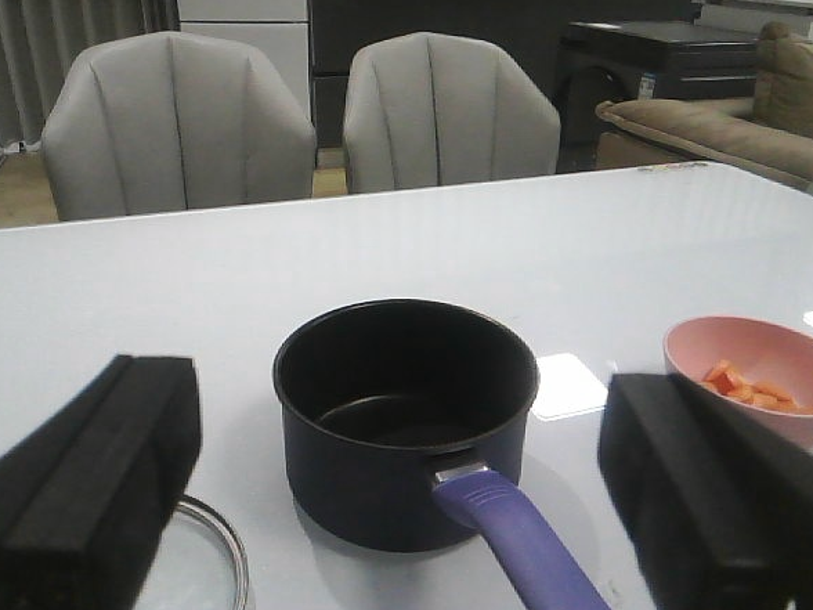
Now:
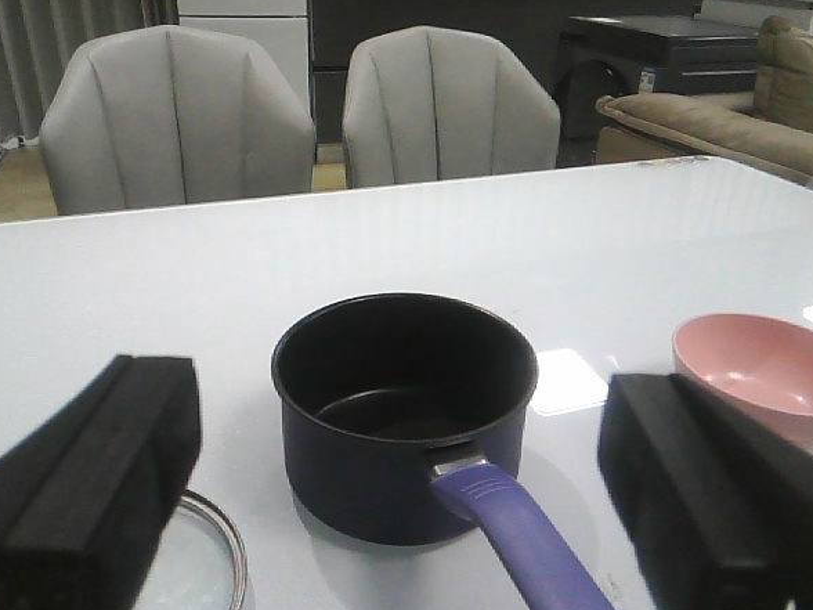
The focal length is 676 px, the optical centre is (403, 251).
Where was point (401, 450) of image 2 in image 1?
[402, 456]
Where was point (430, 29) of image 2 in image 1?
[430, 35]
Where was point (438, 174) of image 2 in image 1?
[439, 180]
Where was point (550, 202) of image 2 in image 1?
[551, 208]
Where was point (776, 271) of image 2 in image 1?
[776, 277]
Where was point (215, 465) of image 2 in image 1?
[216, 470]
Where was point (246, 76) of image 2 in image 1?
[247, 82]
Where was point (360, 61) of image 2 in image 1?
[360, 67]
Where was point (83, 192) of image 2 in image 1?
[84, 198]
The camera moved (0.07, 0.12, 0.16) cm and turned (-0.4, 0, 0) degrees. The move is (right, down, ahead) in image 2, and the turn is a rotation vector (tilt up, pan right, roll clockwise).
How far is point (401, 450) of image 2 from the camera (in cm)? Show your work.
Same point in image 1: (402, 456)
Lens distortion: small
Corrected for the turn = (402, 456) rotated by (0.4, 0, 0) degrees = (402, 451)
Parallax in x = 402 − 401 = 1 px, too small to triangulate
Depth ≈ 36.5 cm
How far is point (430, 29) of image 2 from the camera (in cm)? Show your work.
Same point in image 1: (430, 35)
Lens distortion: small
Corrected for the turn = (430, 35) rotated by (0.4, 0, 0) degrees = (430, 30)
Parallax in y = 30 − 29 = 1 px, too small to triangulate
Depth ≈ 148.3 cm
